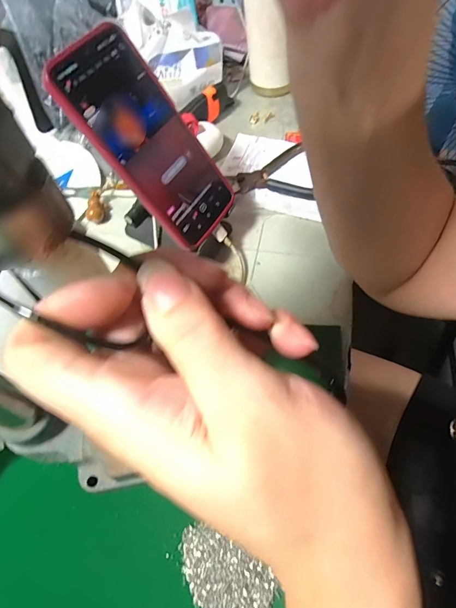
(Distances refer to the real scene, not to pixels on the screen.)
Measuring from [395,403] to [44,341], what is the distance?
1.488 feet

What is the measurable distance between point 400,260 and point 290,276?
0.411 feet

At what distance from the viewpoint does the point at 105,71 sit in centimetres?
26.6

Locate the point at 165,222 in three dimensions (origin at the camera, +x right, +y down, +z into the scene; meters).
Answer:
(-0.054, -0.071, 0.309)

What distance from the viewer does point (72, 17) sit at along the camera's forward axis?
44.0cm

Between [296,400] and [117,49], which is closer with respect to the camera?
[296,400]

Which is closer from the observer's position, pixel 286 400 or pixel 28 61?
pixel 286 400

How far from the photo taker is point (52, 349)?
103 mm

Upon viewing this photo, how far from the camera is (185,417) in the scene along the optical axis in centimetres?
9.5

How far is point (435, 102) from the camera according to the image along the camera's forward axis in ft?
1.81

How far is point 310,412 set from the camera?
9.0cm

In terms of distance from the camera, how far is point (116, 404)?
0.319 feet

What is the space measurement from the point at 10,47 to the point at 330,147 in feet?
1.50

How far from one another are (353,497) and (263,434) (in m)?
0.03

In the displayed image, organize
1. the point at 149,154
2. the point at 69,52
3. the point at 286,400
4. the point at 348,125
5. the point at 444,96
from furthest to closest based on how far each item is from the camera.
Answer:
the point at 444,96
the point at 149,154
the point at 69,52
the point at 348,125
the point at 286,400

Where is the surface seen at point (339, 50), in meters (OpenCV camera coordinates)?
(0.041, -0.093, 0.131)

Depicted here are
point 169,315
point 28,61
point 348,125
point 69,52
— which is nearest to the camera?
point 169,315

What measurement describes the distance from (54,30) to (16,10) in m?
0.04

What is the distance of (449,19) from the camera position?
44.2 cm

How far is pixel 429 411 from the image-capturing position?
0.45 m

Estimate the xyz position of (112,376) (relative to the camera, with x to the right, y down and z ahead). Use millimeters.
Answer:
(-33, 20, 100)

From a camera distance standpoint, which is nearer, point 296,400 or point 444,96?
point 296,400

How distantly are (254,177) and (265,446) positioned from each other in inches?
14.45
